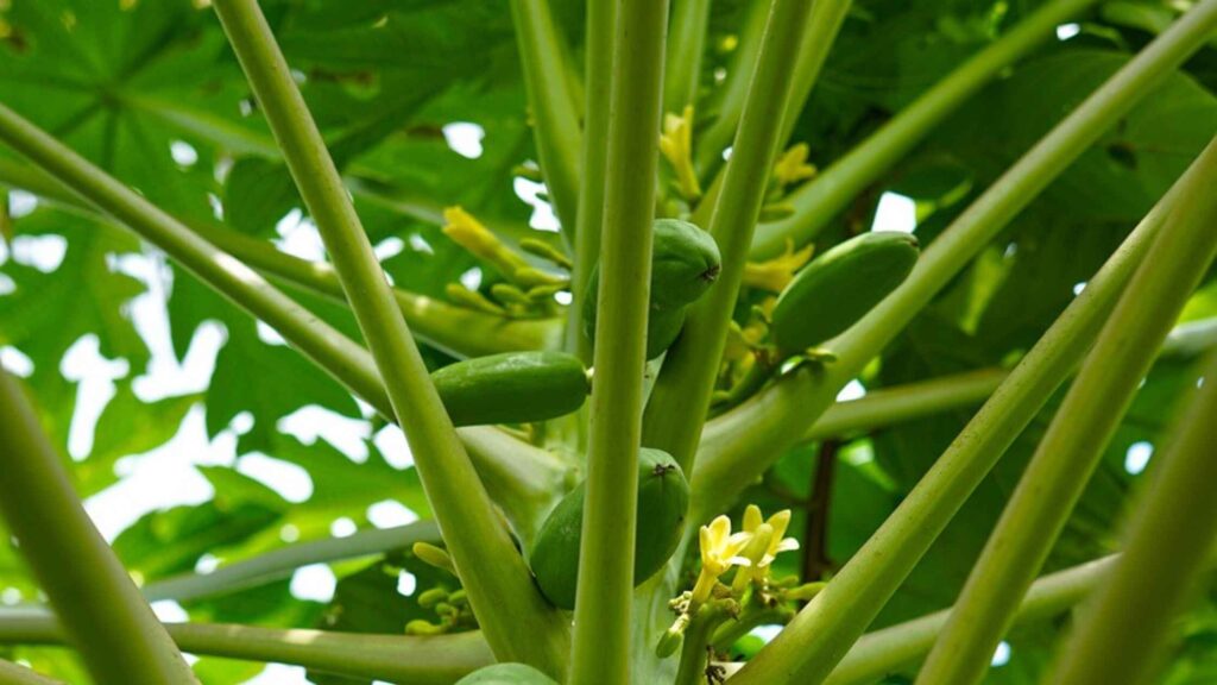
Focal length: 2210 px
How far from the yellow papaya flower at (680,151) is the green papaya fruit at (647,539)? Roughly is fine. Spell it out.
Three hundred sixty-two millimetres
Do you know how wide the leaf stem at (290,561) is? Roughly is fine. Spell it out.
Seventeen millimetres
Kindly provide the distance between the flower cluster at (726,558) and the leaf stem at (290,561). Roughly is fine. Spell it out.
Four hundred thirty-three millimetres
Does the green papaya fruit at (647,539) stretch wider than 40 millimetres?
Yes
